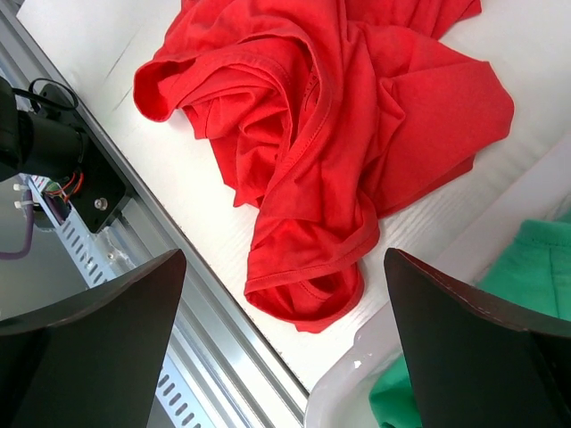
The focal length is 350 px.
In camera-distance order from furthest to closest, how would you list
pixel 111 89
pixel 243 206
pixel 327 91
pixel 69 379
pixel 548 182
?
1. pixel 111 89
2. pixel 243 206
3. pixel 327 91
4. pixel 548 182
5. pixel 69 379

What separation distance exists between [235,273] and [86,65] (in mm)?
316

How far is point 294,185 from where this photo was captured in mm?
242

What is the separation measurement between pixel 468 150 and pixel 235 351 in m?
0.245

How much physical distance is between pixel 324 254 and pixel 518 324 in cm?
17.7

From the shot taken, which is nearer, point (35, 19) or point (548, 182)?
point (548, 182)

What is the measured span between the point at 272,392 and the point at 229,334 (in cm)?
6.1

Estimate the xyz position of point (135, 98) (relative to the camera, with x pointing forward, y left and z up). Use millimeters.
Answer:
(305, 134, 106)

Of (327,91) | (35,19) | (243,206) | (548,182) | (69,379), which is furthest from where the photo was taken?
(35,19)

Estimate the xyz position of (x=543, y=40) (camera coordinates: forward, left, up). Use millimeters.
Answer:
(237, -176, 122)

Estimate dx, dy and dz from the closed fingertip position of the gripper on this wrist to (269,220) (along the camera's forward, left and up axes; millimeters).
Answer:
(116, 11, 16)

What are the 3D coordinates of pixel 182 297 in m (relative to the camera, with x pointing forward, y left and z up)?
(0.335, 0.100, -0.076)

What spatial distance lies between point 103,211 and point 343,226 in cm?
26.5

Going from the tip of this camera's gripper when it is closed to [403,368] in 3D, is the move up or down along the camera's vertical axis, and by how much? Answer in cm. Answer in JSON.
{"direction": "down", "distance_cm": 6.8}

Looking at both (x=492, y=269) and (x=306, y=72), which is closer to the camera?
(x=492, y=269)

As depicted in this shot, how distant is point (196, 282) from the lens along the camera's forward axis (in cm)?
32.9

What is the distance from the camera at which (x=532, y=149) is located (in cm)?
23.4

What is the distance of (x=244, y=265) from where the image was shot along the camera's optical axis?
0.312 m

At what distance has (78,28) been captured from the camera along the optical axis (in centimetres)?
42.2

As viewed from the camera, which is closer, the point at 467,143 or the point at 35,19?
the point at 467,143

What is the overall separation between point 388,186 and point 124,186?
0.264 meters

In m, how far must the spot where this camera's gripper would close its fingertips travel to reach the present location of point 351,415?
0.097

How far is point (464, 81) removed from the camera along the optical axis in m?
0.226

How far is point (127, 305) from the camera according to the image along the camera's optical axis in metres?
0.099

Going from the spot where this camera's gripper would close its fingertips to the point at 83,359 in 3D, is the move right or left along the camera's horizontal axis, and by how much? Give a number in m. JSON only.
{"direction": "left", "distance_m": 0.045}

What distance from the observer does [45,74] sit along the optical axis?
1.443ft

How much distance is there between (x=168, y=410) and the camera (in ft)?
1.088
